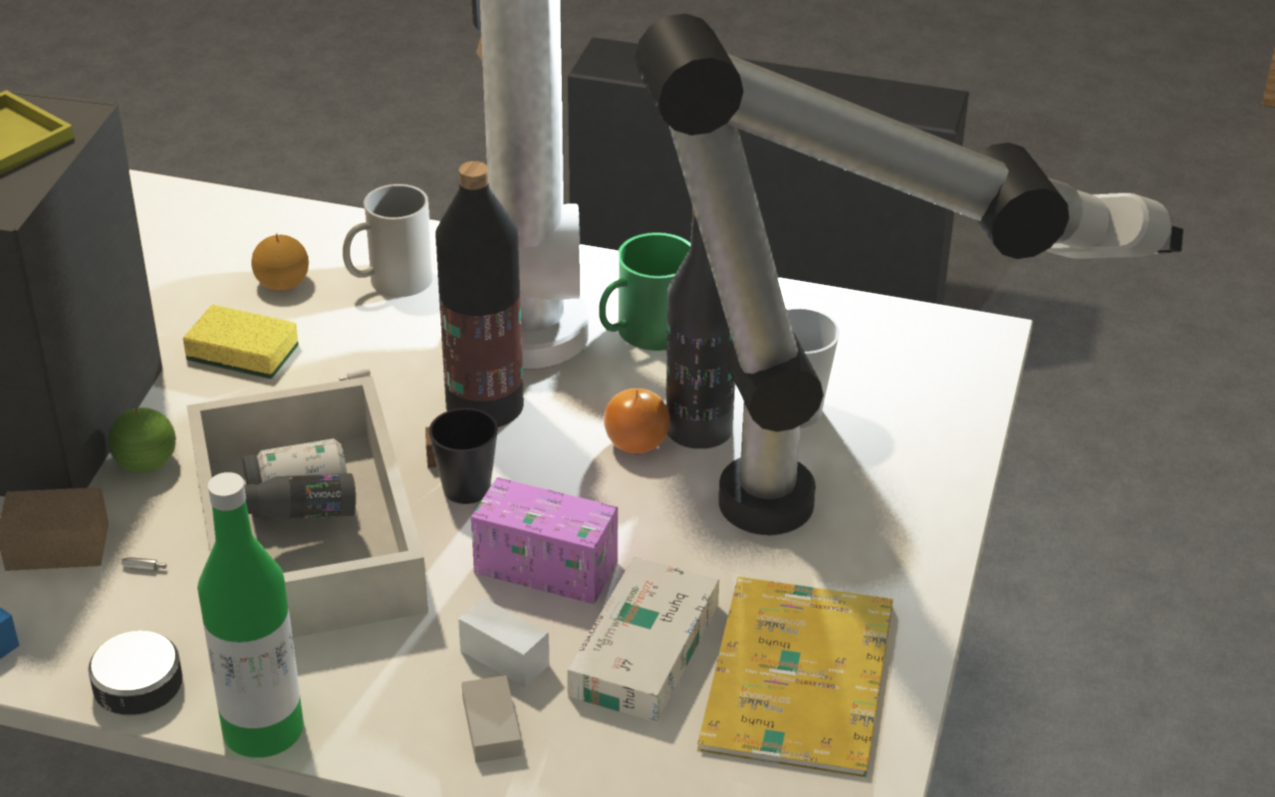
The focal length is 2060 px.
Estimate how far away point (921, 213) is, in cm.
347.4
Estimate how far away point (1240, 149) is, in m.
4.328
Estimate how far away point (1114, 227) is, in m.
1.999
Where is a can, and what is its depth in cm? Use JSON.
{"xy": [135, 672], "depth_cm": 194.0}
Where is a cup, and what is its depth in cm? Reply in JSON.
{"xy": [464, 452], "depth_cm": 212.8}
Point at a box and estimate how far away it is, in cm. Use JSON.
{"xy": [643, 639], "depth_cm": 197.8}
